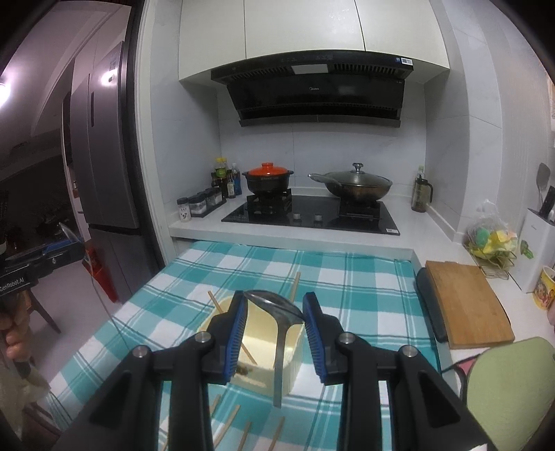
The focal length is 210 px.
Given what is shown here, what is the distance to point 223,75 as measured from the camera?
28.61 inches

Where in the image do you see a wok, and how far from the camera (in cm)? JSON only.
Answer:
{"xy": [357, 187], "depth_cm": 76.5}

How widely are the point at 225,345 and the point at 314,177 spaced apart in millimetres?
642

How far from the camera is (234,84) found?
33.41 inches

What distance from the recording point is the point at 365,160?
1054 mm

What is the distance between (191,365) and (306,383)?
36.2cm

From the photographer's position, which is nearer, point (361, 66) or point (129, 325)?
point (129, 325)

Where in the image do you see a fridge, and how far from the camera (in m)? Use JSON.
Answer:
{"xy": [104, 156], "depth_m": 0.807}

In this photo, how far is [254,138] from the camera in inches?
46.78

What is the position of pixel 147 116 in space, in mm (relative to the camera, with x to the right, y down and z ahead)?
(-531, -519, 666)

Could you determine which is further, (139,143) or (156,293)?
(139,143)

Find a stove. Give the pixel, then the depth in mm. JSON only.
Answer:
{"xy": [312, 215], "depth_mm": 913}

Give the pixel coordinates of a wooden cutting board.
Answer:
(465, 302)

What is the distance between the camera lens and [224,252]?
0.787 metres

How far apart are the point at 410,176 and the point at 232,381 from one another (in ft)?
4.108

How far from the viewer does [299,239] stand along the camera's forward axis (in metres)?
0.742

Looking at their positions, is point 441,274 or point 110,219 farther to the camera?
point 110,219

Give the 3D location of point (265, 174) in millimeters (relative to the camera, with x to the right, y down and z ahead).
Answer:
(-38, -296, 930)

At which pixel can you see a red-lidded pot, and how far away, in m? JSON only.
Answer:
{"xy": [267, 180], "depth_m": 0.936}

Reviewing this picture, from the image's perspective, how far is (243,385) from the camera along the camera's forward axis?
317 millimetres

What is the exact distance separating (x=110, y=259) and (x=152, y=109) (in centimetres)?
112.1

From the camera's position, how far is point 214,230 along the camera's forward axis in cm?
84.6
